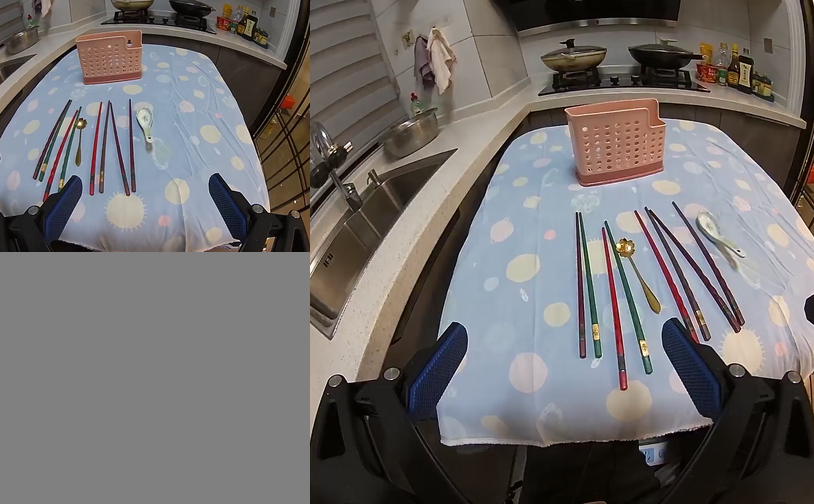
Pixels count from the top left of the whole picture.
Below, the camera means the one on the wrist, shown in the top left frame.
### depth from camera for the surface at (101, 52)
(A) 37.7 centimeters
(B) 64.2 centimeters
A

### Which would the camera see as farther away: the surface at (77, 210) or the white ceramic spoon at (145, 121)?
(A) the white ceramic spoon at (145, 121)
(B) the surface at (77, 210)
A

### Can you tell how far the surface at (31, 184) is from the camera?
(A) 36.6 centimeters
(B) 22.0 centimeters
B

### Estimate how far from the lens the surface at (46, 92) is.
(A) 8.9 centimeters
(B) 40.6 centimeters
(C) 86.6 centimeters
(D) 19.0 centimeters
B

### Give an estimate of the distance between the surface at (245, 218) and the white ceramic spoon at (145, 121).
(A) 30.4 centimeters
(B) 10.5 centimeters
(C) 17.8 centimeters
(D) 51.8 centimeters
A

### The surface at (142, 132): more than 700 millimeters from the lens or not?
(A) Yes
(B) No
B

